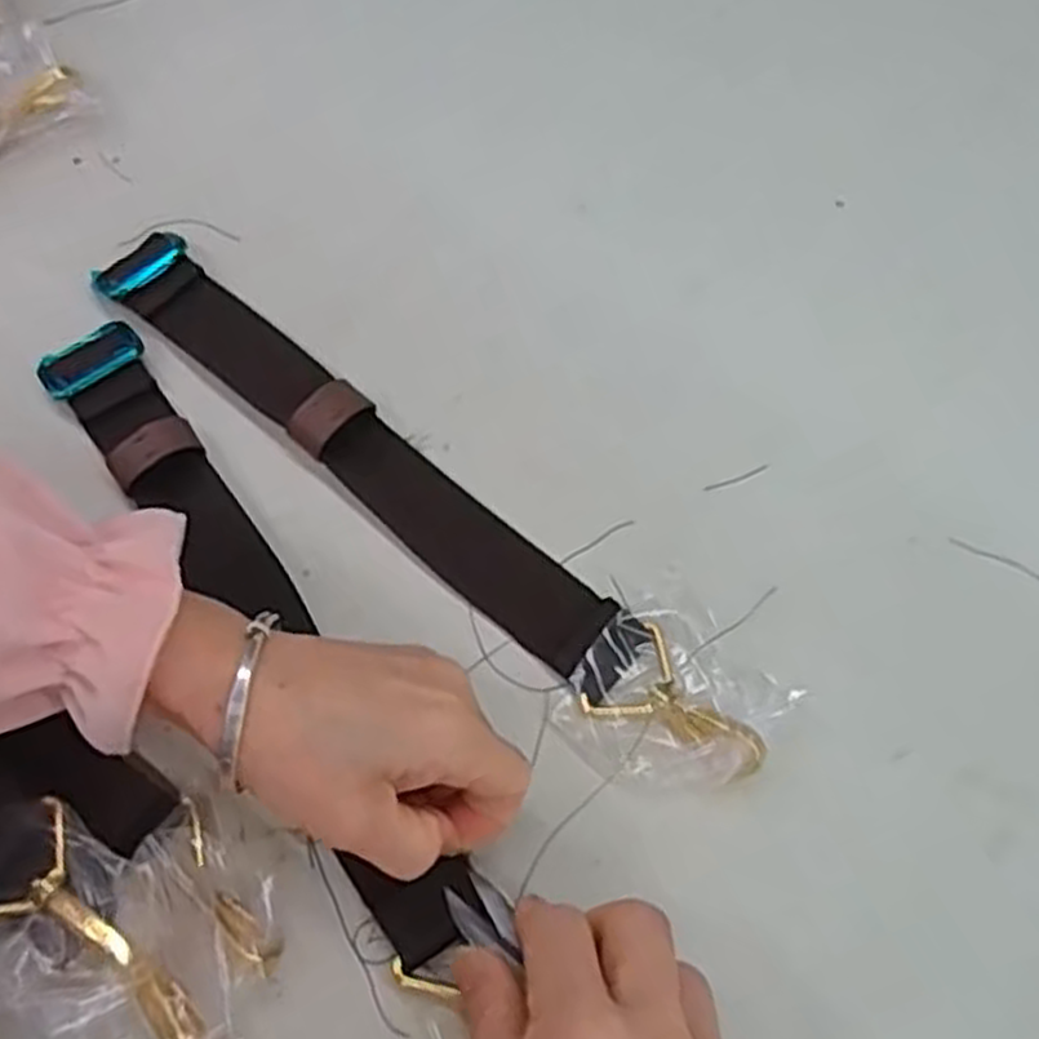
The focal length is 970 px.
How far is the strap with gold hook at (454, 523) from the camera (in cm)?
38.0
